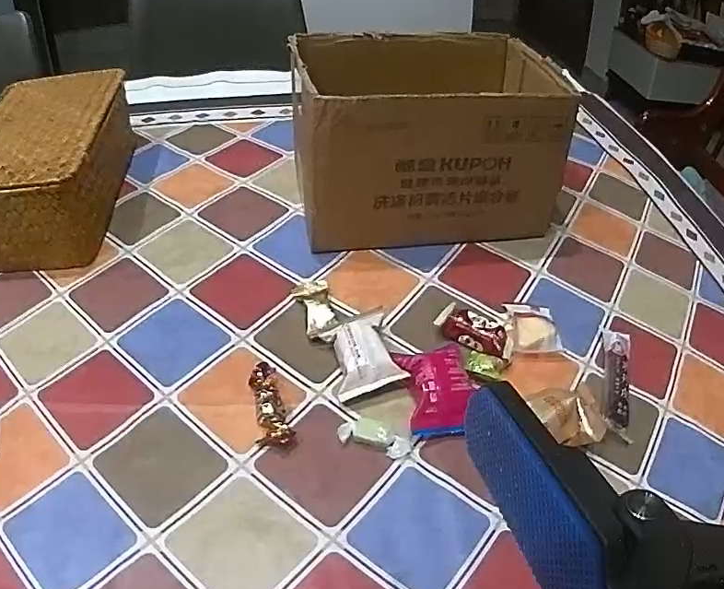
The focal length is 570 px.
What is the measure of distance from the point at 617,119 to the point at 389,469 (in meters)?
0.651

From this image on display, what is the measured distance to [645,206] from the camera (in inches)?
23.30

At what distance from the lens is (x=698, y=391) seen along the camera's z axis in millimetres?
406

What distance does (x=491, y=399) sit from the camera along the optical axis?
11.3cm

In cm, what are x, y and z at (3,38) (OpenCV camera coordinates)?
(-62.0, -45.0, 77.7)

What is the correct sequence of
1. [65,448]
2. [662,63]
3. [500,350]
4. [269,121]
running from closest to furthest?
1. [65,448]
2. [500,350]
3. [269,121]
4. [662,63]

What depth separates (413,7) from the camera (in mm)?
1496

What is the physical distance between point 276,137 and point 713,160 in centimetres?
82.1

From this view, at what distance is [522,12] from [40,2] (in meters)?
3.088

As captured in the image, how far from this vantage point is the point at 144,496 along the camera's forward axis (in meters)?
0.320

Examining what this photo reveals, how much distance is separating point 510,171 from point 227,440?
1.030 feet

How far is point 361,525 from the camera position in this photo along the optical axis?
1.062 ft

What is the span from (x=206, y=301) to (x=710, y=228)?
0.556 metres

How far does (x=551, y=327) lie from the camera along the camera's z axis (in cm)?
43.6

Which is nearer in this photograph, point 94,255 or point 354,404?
point 354,404

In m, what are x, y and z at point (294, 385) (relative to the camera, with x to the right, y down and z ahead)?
(-0.046, 0.065, 0.396)

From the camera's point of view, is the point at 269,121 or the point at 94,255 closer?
the point at 94,255

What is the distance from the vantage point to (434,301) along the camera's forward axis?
1.528ft

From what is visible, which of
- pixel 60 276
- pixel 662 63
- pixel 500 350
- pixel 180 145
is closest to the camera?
pixel 500 350

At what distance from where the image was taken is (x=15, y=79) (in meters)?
0.807

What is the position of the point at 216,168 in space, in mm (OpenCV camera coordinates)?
(-159, -139, 599)

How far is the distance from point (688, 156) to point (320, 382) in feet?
2.987

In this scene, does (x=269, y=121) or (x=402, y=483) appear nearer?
(x=402, y=483)
